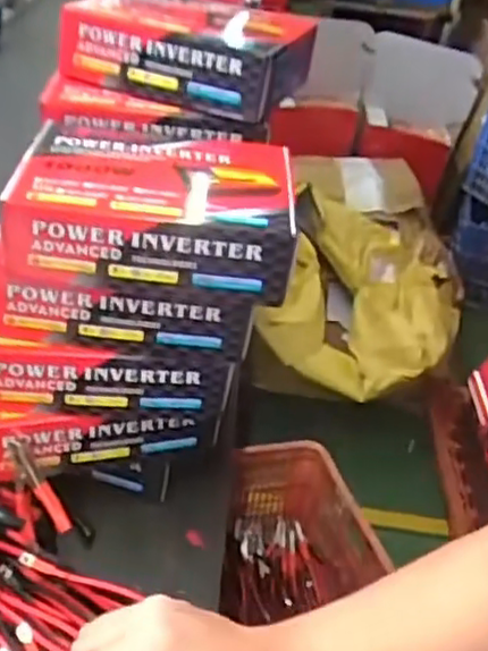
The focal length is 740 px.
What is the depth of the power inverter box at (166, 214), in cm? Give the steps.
Edge pixels: (0, 195), (296, 236)
Real size ≈ 30.4 cm
Size in the image = sqrt((296 - 0)^2 + (236 - 195)^2) = 299 px
Distance from the camera = focal length * real size / size in the image = 740 * 30.4 / 299 = 75.2 cm
